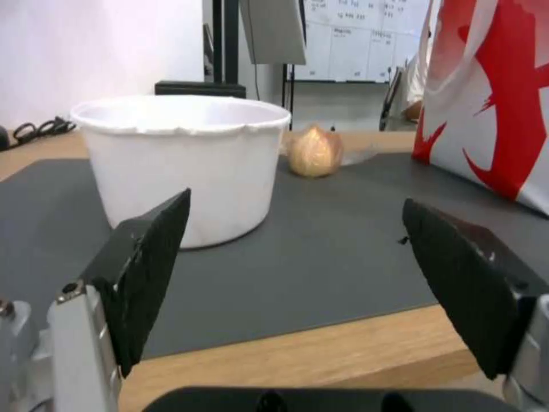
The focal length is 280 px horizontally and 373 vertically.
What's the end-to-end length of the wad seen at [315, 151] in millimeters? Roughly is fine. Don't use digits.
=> ninety-eight millimetres
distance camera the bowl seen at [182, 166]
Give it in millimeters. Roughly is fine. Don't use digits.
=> two hundred thirty-one millimetres
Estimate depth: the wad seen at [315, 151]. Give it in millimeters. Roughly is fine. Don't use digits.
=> four hundred forty-six millimetres
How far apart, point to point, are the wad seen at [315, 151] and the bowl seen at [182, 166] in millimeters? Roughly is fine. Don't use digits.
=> two hundred sixty-one millimetres
